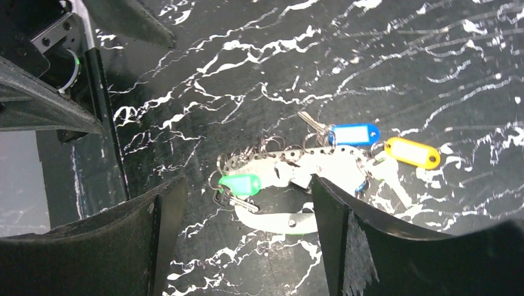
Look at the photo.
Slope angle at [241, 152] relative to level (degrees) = 0°
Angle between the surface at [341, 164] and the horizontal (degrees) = 3°
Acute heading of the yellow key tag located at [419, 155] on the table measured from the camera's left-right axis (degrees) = 21°
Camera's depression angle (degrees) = 71°
